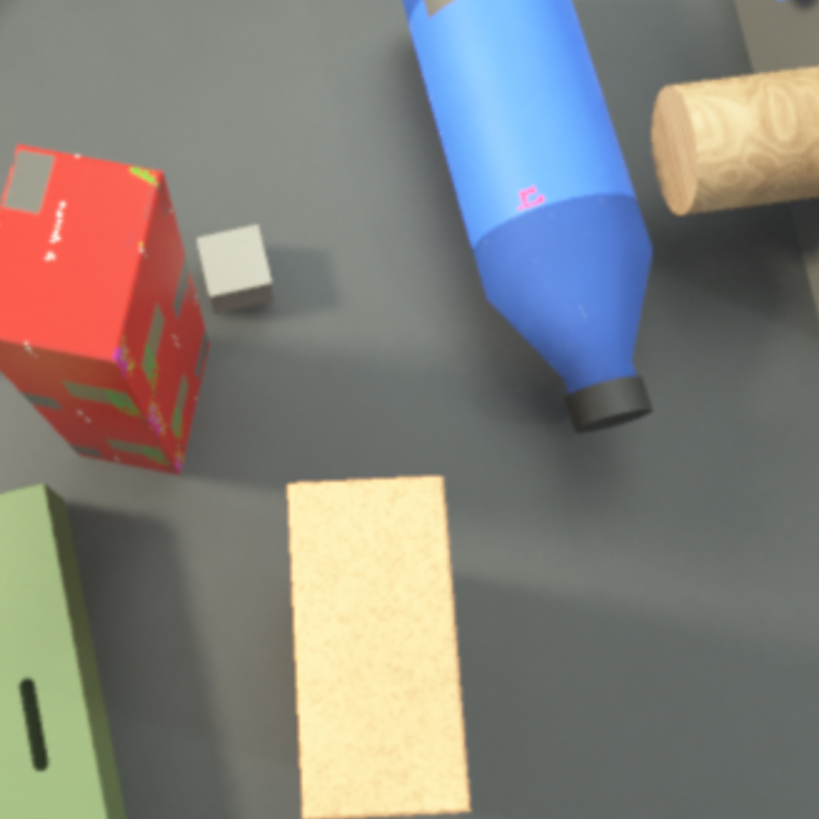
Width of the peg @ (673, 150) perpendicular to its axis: 49 millimetres
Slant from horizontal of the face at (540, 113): 3°
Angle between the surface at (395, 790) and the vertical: 90°
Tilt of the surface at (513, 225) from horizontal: 42°
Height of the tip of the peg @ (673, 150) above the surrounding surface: 65 millimetres
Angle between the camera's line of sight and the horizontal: 77°
